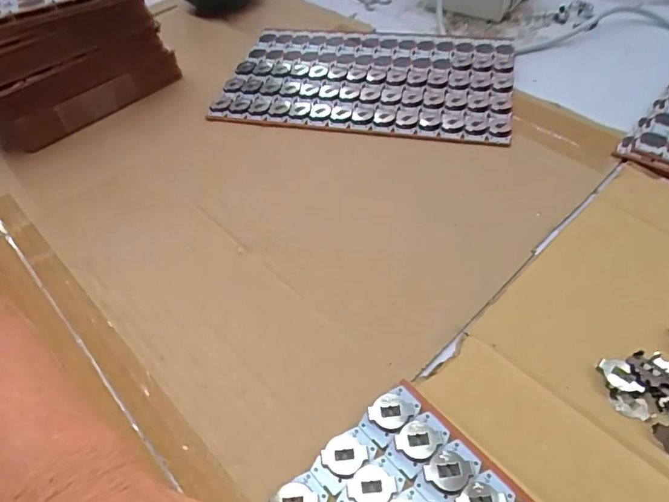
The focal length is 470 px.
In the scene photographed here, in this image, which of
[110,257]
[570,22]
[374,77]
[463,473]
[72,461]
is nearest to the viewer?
[72,461]

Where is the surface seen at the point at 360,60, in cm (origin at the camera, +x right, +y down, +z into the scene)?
(2.5, -17.8, 43.9)

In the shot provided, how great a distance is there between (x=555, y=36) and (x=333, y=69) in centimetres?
23.2

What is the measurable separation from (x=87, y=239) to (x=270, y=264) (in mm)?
134

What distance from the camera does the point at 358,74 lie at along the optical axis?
1.410 ft

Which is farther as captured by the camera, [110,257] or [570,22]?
[570,22]

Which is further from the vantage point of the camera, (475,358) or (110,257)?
(110,257)

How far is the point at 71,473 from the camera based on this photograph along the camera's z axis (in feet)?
0.599

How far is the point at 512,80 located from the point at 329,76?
0.161m

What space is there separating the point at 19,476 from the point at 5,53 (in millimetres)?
305

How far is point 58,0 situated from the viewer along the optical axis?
1.141ft

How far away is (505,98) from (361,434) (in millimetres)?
301

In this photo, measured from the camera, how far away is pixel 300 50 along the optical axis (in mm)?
454

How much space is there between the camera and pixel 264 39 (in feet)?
1.549

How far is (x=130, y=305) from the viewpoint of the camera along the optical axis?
287 millimetres

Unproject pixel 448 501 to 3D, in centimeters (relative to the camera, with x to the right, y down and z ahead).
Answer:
(4.9, 10.8, 20.3)

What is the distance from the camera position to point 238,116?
1.304 ft

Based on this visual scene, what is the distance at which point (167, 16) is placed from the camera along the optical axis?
586 mm

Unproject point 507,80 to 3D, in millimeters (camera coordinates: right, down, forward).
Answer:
(150, -147, 407)

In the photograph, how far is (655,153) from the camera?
1.089 ft

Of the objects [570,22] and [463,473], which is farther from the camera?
[570,22]

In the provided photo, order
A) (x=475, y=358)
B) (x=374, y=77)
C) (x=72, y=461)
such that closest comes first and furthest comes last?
1. (x=72, y=461)
2. (x=475, y=358)
3. (x=374, y=77)

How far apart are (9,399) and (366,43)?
15.97 inches
